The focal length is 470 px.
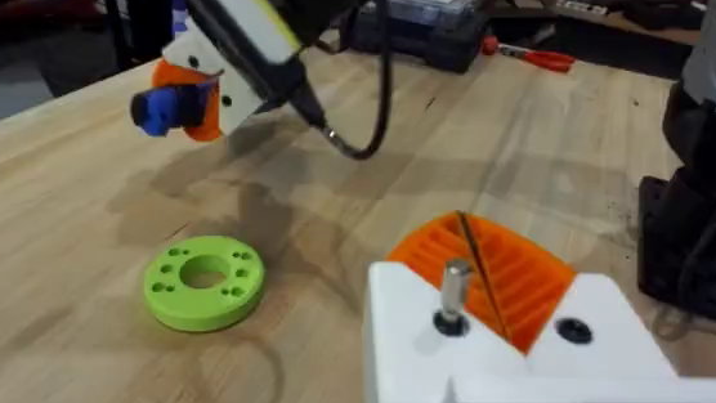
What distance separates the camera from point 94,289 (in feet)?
1.196

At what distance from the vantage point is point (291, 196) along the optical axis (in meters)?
0.481

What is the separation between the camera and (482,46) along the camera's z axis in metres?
0.877

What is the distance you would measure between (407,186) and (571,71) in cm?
51.1

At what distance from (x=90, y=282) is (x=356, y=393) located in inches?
9.00

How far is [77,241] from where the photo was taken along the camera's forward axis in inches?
15.94

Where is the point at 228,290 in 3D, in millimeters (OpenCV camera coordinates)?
(-97, 67, 348)

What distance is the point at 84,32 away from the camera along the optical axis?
3.030 meters

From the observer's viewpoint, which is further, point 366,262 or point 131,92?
point 131,92

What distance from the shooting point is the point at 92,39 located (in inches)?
115.83

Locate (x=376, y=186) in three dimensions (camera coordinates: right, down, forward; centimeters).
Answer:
(2.0, -1.7, 50.9)

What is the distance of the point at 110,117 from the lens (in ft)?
1.908

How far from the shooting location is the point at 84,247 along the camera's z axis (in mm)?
400

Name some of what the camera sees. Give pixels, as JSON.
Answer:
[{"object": "screw", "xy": [453, 295]}]

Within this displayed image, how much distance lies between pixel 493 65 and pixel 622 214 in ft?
1.379

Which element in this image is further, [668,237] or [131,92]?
[131,92]

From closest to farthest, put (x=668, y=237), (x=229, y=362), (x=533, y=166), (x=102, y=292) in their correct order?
1. (x=229, y=362)
2. (x=102, y=292)
3. (x=668, y=237)
4. (x=533, y=166)

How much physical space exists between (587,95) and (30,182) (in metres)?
0.771
